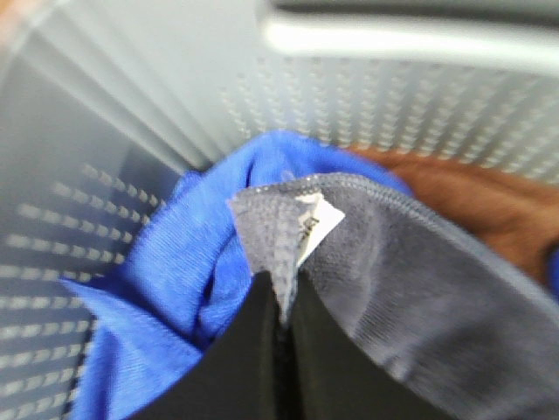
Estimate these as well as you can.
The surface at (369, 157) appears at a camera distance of 221 mm.
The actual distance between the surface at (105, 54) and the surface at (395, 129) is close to 125 mm.
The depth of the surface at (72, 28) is 138 mm.
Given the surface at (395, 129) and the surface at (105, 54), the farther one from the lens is the surface at (395, 129).
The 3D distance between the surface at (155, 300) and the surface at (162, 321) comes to 9 mm.
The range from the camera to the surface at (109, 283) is 184 mm.
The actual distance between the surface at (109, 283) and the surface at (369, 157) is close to 136 mm.
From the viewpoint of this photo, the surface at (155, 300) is 180 mm away.
